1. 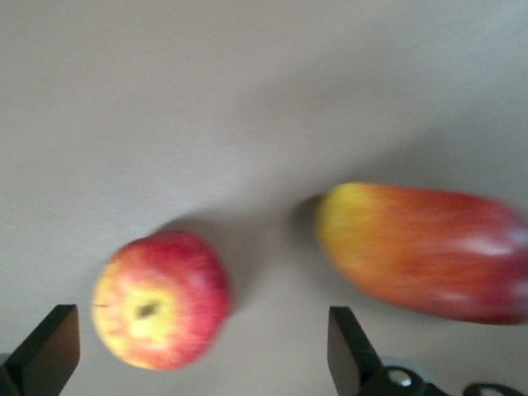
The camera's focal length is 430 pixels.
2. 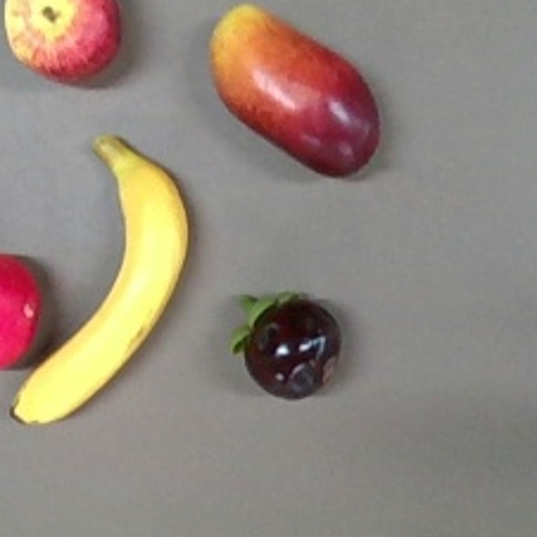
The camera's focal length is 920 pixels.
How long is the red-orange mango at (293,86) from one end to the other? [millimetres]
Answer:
116 mm
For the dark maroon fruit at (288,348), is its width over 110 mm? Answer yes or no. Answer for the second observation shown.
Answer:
no
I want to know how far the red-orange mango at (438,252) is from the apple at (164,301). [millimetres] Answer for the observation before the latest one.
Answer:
133 mm
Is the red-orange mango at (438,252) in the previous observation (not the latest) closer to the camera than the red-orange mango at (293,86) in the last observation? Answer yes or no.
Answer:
yes
